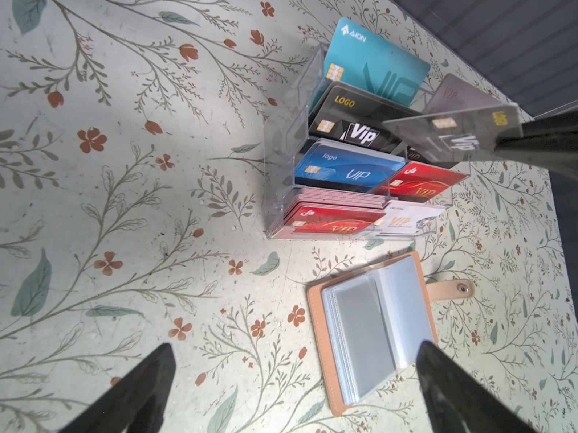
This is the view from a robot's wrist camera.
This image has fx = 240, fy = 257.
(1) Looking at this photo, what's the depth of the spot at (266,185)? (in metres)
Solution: The spot at (266,185) lies at roughly 0.222 m from the camera.
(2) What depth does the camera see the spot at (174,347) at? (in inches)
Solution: The estimated depth of the spot at (174,347) from the camera is 6.7 in.
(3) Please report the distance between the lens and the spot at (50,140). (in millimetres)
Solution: The camera sees the spot at (50,140) at a depth of 160 mm.
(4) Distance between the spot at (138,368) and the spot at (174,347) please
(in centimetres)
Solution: Between the spot at (138,368) and the spot at (174,347), the distance is 10.3 cm.
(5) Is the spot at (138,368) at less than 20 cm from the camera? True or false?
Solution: true
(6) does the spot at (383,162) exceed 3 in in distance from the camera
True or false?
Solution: true
